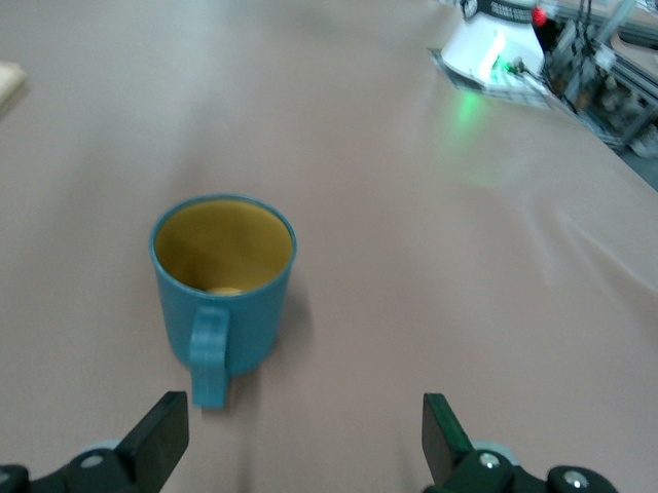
How far apart, point to point, are the cup at column 221, row 282 and the spot at column 121, row 178 (inches)? -> 7.0in
How far apart, point to point, are the spot at column 135, row 367 and the spot at column 321, row 52 (inches)? -> 26.8in
How far apart, point to point, are the spot at column 479, row 437 and the spot at column 604, row 149 (inches)? -> 26.1in
How far apart, point to point, are the spot at column 398, row 426 and the spot at column 188, row 252 (inches)? -> 7.2in
Estimate the distance between the camera and the cup at column 221, row 282. Use inches. -> 11.7in
How far is the spot at column 135, row 367 from me, looking through this camera (inches)? -> 10.2in
Need to know the nearer one: the spot at column 121, row 178 or the spot at column 479, row 437. -> the spot at column 479, row 437
i need the depth for the spot at column 398, row 426
Use inches. -> 10.5in
